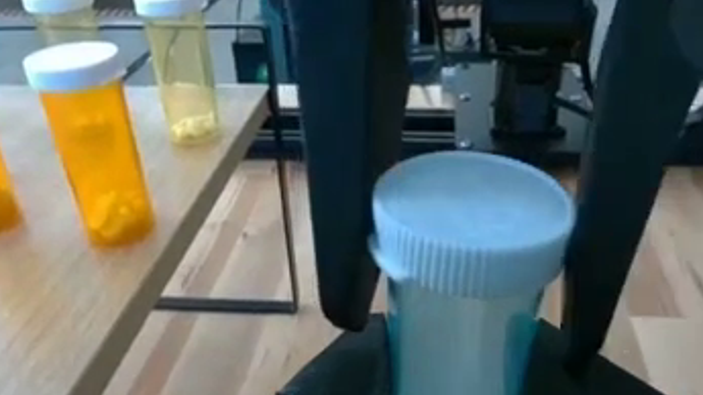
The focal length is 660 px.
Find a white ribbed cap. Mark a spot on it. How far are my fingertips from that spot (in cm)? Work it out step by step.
Where the fingertips would meet: pixel (463, 349), depth ~ 11.0 cm
White ribbed cap: pixel (473, 218), depth ~ 8.4 cm
Ahead = object depth - fingertip depth = 8.4 - 11.0 = -2.6 cm
Right of the fingertips ~ -0.1 cm
Down from the fingertips ~ -2.1 cm
Straight-line distance = sqrt(ahead**2 + right**2 + down**2) = sqrt((-2.6)**2 + (-0.1)**2 + (-2.1)**2) = 3.3 cm
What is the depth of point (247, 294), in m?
0.430
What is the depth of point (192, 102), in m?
0.281
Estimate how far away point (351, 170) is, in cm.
9.3
